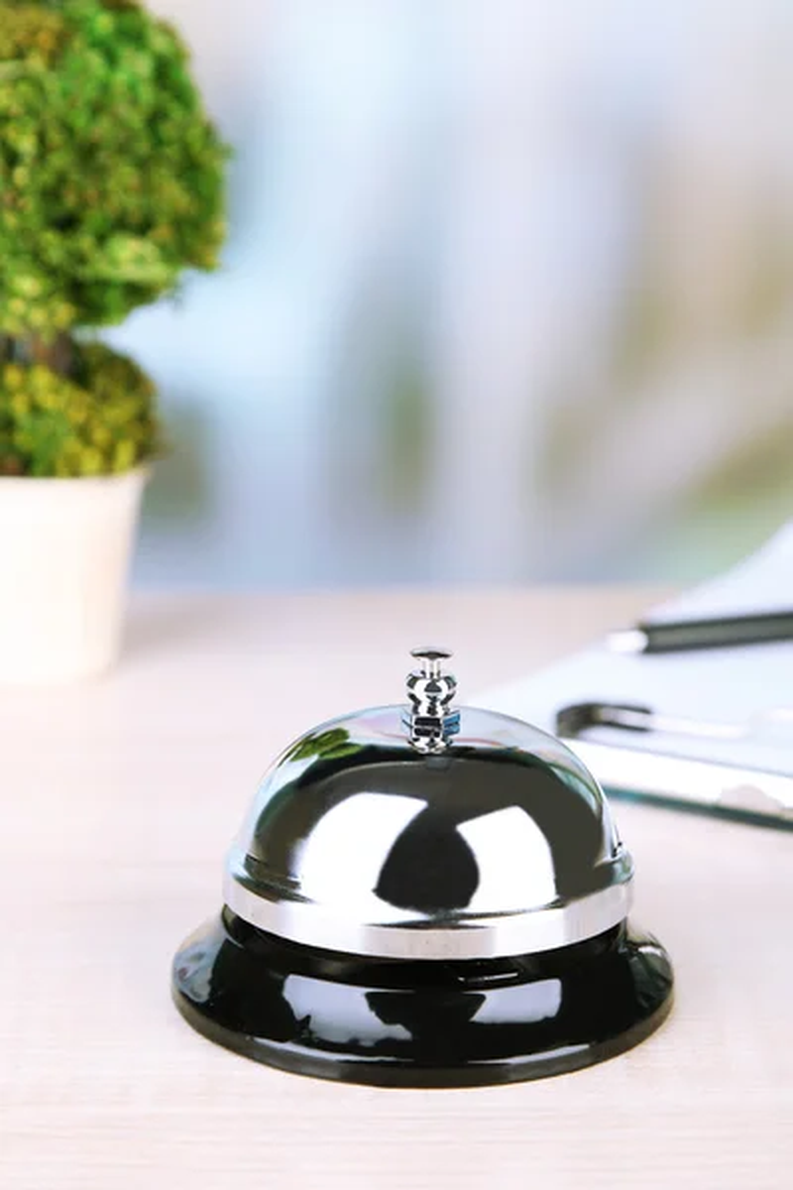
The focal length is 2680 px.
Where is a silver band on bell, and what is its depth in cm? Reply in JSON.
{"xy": [427, 933], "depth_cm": 45.2}
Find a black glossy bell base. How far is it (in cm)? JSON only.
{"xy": [419, 1008], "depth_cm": 45.3}
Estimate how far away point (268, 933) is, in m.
0.475
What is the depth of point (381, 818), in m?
0.461
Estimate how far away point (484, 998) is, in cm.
45.4
